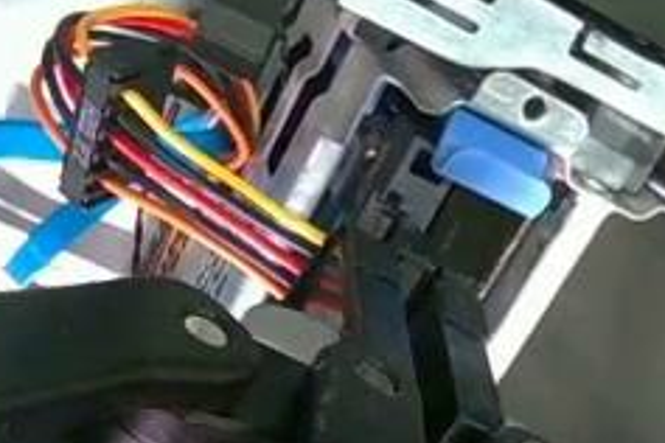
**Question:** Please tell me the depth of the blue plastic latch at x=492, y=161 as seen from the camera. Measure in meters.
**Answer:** 0.155

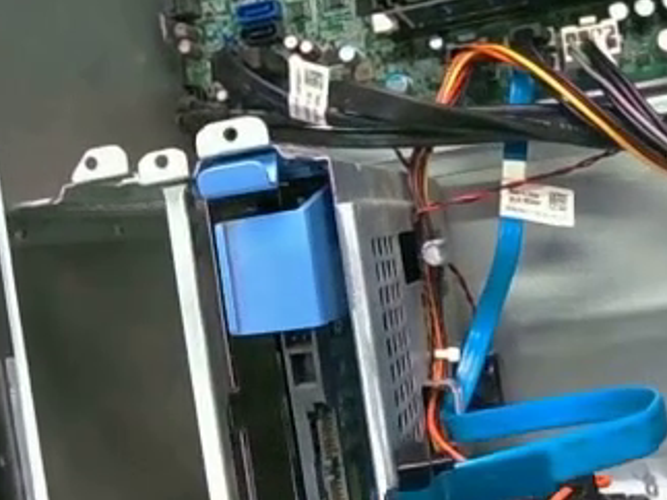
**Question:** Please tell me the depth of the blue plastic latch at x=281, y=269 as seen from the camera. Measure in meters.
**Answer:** 0.182

